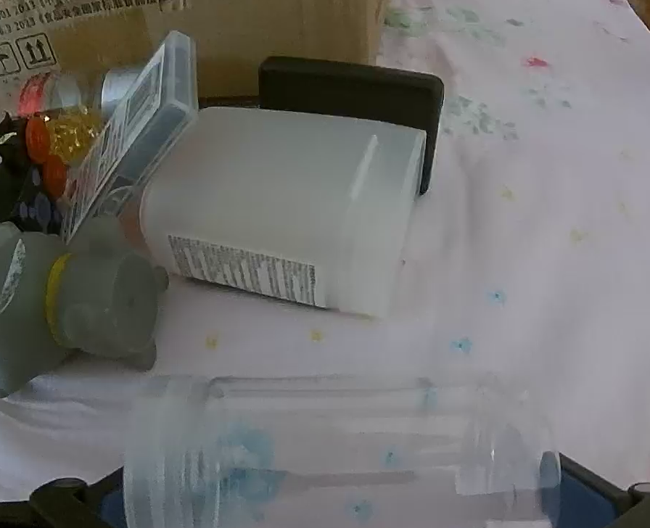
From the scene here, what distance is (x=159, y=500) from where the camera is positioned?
0.10 metres

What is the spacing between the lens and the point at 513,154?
0.23 meters

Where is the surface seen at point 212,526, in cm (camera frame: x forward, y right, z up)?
(10.3, -2.5, -5.5)

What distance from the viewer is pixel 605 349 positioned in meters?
0.17

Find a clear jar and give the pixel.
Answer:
(336, 462)

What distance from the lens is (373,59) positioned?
238 millimetres

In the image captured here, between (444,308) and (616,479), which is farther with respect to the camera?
(444,308)

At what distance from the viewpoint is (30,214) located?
0.597ft

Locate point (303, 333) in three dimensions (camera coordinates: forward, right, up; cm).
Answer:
(17.3, -0.7, -2.2)

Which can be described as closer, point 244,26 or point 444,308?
point 444,308

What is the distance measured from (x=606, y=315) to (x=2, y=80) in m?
0.30

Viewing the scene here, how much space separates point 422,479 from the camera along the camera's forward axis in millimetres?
110

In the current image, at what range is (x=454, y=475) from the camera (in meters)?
0.11

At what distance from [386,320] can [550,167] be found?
0.11 meters

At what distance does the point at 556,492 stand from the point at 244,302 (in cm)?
11.7

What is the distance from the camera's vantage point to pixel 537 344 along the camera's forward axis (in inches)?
6.60

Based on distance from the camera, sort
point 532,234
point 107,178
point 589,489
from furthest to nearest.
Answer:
1. point 532,234
2. point 107,178
3. point 589,489

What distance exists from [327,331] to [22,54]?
20.9cm
